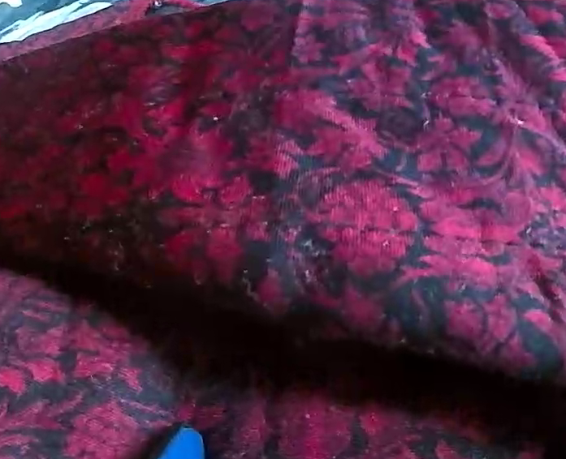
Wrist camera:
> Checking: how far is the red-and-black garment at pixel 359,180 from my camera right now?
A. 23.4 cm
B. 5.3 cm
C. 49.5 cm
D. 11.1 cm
D. 11.1 cm
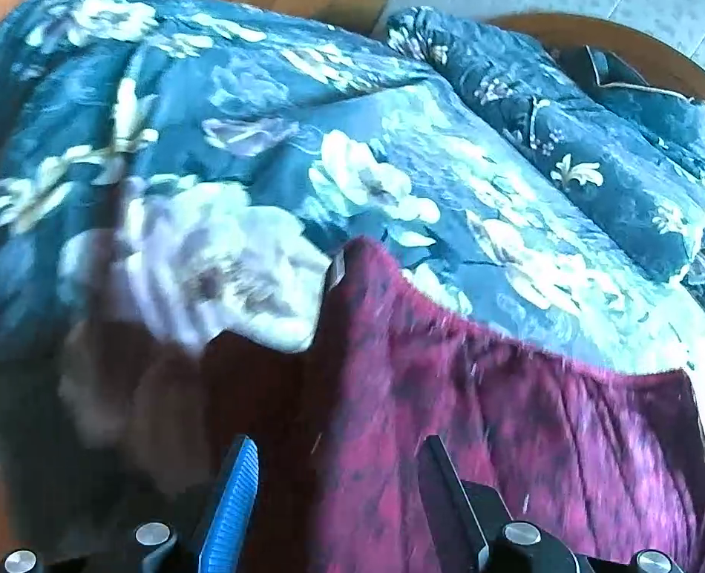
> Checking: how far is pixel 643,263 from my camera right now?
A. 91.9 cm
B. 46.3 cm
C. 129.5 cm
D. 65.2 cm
A. 91.9 cm
